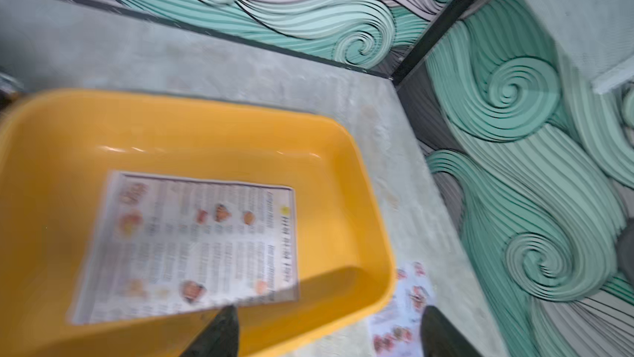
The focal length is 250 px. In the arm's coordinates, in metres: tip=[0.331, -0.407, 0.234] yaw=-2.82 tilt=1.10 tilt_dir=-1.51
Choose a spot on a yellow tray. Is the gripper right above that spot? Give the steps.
Yellow tray: pixel (71, 134)
Going straight down, the gripper lands at: (232, 333)
Error right in the picture ≈ -0.188 m
Error up in the picture ≈ 0.153 m
Picture right, in the arm's axes = (cos(yaw), sin(yaw)) = (cos(-2.82), sin(-2.82)) = (-0.949, -0.316)
Picture up, in the arm's axes = (-sin(yaw), cos(yaw)) = (0.316, -0.949)
Move = error right × picture right + error up × picture up = -0.188 × (-0.949, -0.316) + 0.153 × (0.316, -0.949) = (0.227, -0.086) m
Target = tip + move = (0.331, -0.407) + (0.227, -0.086) = (0.558, -0.493) m
Length of the move = √(0.227² + (-0.086)²) = 0.243 m
Lined up (within 0.02 m)? 0.243 ≥ 0.02, so no
